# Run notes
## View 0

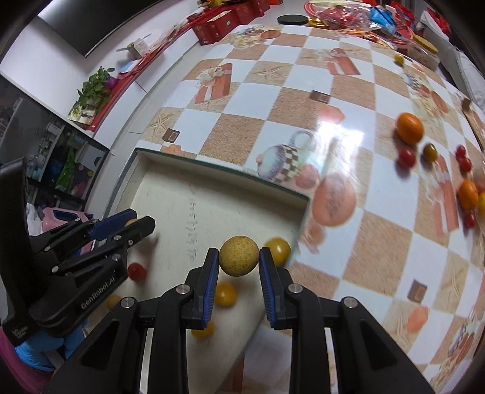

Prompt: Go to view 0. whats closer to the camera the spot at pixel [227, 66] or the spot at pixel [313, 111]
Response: spot at pixel [313, 111]

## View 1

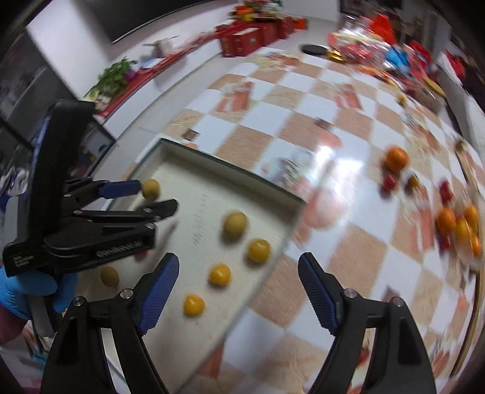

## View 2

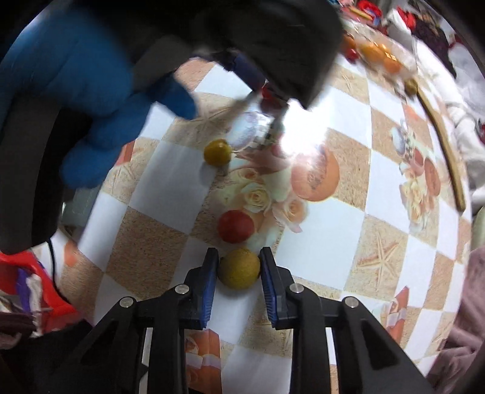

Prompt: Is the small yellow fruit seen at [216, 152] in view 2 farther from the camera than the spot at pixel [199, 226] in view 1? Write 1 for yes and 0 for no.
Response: 0

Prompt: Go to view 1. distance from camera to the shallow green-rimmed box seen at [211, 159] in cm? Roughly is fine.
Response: 20

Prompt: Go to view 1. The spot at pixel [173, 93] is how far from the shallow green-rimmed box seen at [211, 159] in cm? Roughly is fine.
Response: 159

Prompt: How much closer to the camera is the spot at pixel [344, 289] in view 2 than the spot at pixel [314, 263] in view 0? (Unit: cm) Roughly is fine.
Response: 2

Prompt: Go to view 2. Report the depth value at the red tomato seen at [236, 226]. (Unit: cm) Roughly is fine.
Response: 13

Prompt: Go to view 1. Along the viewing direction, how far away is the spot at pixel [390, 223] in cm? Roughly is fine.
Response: 16

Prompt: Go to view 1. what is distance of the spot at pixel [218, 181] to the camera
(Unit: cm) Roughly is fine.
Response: 22

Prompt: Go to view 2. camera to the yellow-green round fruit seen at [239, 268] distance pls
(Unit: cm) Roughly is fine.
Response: 11

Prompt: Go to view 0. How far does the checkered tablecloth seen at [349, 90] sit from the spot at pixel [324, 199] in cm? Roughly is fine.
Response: 16

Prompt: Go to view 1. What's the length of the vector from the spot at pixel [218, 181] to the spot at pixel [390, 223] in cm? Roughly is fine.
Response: 22

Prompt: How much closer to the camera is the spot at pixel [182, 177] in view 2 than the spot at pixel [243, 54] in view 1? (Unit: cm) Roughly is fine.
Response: 128

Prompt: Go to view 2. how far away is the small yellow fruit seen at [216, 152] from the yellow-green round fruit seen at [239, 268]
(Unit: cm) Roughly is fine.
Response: 9

